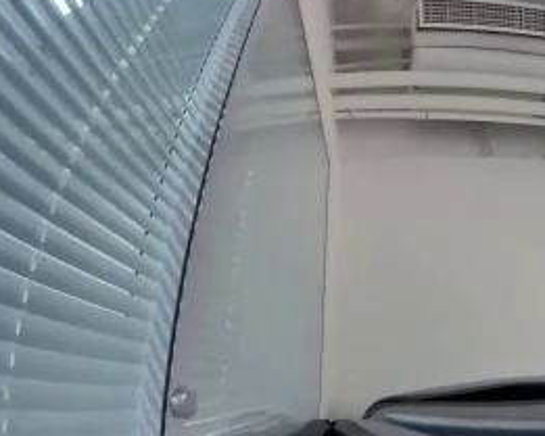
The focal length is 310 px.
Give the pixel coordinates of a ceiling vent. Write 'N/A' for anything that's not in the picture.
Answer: (493, 19)
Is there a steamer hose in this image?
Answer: No
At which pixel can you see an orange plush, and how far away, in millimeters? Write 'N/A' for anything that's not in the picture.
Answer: N/A
